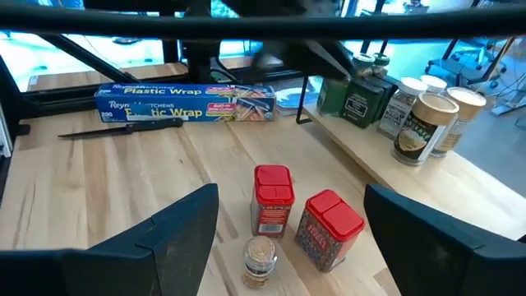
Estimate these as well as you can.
Prompt: Would moving the gripper 4 inches in its pointing direction leave it still before the tins at (273, 197)?
Response: yes

Prompt: How far up or down in the gripper frame must the TCP shift to be aligned with the tins at (273, 197) (inches)?
Response: down by 4.4

